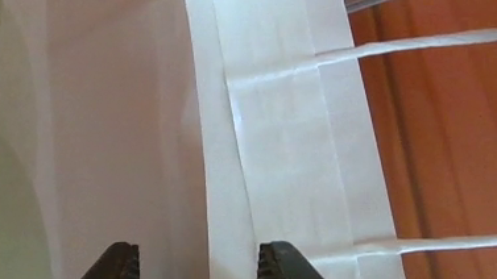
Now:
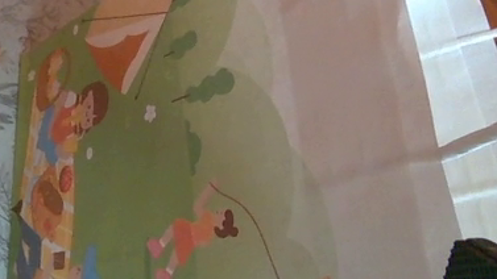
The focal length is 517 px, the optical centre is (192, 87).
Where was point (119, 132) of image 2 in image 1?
out of view
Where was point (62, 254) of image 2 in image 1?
out of view
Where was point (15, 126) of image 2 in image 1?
out of view
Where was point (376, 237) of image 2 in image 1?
out of view
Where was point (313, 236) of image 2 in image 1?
out of view
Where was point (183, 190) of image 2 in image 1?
out of view
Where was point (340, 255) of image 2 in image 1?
out of view
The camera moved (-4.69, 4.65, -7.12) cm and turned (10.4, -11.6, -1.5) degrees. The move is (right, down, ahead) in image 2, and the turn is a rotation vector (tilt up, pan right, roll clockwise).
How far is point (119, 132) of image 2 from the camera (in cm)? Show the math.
In image 1: out of view, so can't triangulate
Depth ~ 26.3 cm
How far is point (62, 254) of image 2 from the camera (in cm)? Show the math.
In image 1: out of view, so can't triangulate
Depth ~ 27.4 cm
